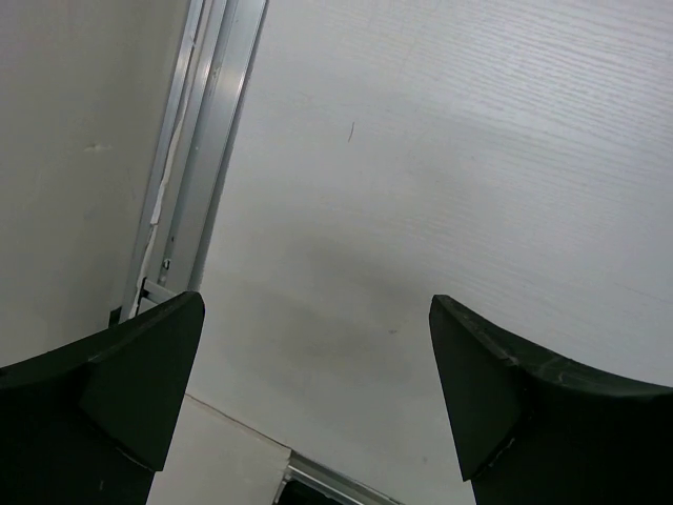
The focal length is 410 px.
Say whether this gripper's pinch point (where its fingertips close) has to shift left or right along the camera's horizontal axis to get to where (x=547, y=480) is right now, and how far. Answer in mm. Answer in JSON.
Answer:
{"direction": "right", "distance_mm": 44}

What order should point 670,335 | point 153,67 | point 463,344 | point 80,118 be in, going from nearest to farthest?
1. point 463,344
2. point 670,335
3. point 80,118
4. point 153,67

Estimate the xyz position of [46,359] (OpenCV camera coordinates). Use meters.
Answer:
(-0.059, 0.021, 0.085)

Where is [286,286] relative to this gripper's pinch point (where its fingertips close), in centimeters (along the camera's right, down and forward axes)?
(-2.6, 0.6, 16.3)

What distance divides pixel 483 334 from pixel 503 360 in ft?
0.053

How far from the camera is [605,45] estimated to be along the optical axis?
0.746ft

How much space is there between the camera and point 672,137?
228mm

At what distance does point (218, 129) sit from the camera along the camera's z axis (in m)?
0.312

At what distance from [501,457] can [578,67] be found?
0.769ft

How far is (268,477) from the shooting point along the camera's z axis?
34.8 cm

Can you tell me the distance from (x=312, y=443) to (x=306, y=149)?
23.2 centimetres

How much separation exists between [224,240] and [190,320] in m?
0.186

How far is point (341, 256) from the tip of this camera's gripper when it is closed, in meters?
0.148

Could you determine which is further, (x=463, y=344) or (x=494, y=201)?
(x=494, y=201)

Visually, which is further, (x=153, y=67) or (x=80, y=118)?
(x=153, y=67)

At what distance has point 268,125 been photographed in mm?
290

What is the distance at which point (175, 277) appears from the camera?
35.4cm

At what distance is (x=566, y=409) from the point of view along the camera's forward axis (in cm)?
6.4

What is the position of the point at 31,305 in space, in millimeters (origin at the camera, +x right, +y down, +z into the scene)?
(-227, 37, 312)

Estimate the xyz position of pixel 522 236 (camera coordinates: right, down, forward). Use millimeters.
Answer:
(122, -13, 260)

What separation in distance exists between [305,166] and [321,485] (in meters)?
0.258

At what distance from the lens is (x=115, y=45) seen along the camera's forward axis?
0.938 feet

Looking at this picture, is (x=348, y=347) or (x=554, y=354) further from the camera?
(x=348, y=347)

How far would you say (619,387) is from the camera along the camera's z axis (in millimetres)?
66

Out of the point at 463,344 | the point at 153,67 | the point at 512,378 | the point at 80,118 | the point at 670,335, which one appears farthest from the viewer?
the point at 153,67

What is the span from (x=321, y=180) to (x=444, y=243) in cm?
9.4

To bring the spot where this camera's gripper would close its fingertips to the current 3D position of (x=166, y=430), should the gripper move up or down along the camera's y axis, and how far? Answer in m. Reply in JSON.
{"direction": "down", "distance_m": 0.034}
